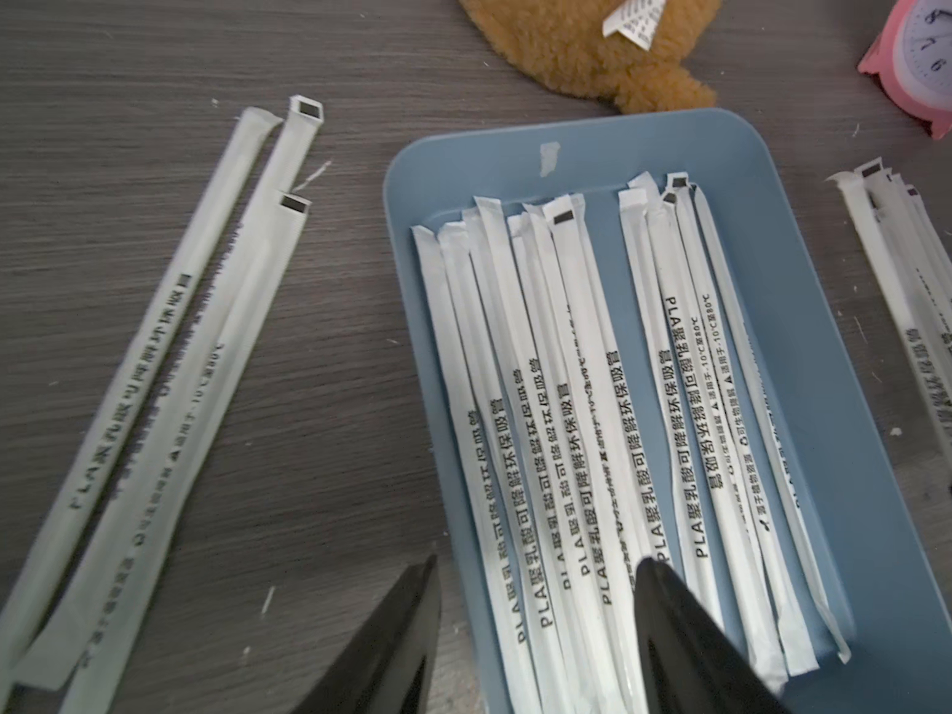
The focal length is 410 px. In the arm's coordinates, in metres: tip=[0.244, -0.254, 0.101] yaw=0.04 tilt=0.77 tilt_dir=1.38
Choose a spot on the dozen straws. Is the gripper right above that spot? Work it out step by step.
Dozen straws: at (569, 416)
Going straight down, the gripper lands at: (488, 544)
Error right in the picture ~ 0.036 m
Error up in the picture ~ 0.049 m
Picture right, in the arm's axes = (cos(yaw), sin(yaw)) = (cos(0.04), sin(0.04)) = (0.999, 0.040)
Picture up, in the arm's axes = (-sin(yaw), cos(yaw)) = (-0.040, 0.999)
Move = error right * picture right + error up * picture up = 0.036 * (0.999, 0.040) + 0.049 * (-0.040, 0.999) = (0.034, 0.050) m
New position = tip + move = (0.244, -0.254) + (0.034, 0.050) = (0.278, -0.204) m
Distance to move = sqrt(0.034**2 + 0.050**2) = 0.060 m
Lined up (within 0.02 m)? 0.060 >= 0.02, so no
